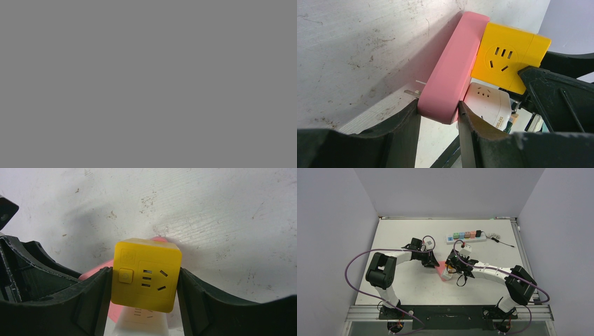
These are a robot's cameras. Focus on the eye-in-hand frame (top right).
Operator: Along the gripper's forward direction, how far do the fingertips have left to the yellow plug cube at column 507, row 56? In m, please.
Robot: 0.034
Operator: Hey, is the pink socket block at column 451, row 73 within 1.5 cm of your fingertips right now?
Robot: No.
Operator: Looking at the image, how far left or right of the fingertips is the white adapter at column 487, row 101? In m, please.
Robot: 0.057 right
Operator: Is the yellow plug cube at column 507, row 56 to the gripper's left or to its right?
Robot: right
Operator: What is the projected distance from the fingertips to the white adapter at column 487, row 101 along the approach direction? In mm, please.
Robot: 21
